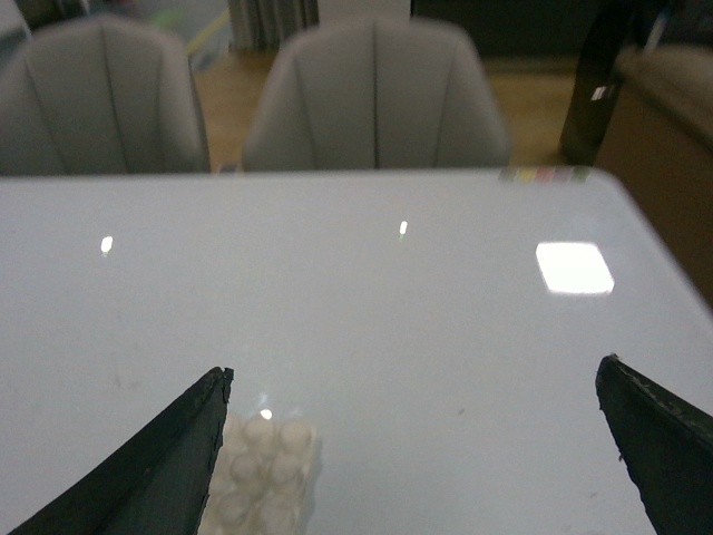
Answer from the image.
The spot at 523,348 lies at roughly 49.1 cm from the camera.
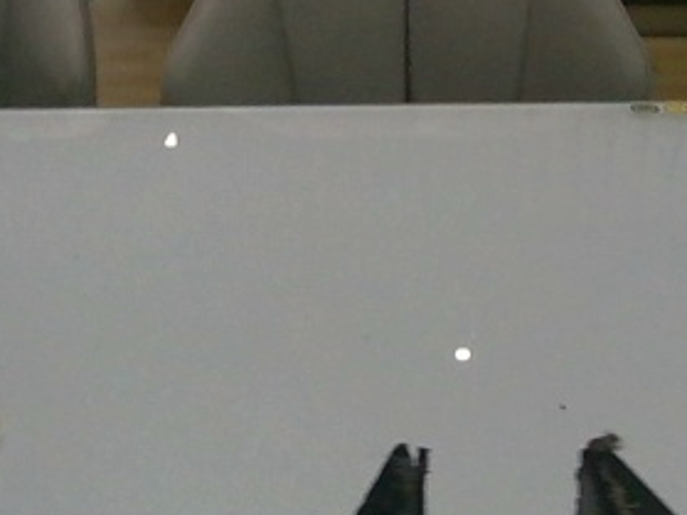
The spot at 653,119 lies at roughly 84.5 cm from the camera.
